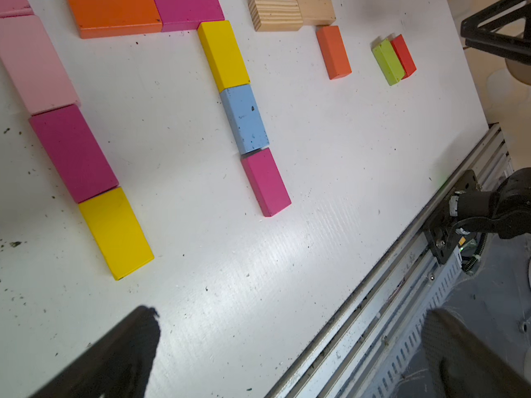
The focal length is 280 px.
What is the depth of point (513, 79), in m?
0.599
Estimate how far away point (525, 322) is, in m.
0.566
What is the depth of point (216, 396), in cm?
23.4
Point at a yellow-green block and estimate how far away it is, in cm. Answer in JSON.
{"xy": [385, 55], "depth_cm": 41.0}
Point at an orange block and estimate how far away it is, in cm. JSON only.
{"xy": [110, 12], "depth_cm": 21.5}
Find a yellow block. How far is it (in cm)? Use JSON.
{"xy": [108, 213], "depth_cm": 19.8}
